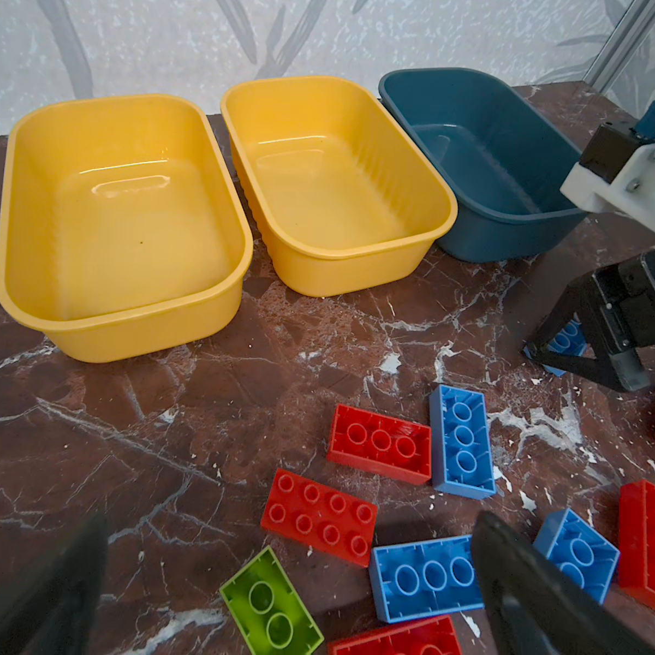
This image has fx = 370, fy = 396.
If the robot picked up the green brick at (277, 626) and carried it to the yellow tub at (124, 253), would that object end up farther from the camera or closer to it than where it started? farther
Which vertical direction in the frame gets the green brick at (277, 626) over to the yellow tub at (124, 253)? up
Determine whether the yellow tub at (124, 253) must move left or right to become horizontally centred in the image. right
Given that the yellow tub at (124, 253) won't move, must the green brick at (277, 626) go left or right to reach it? left
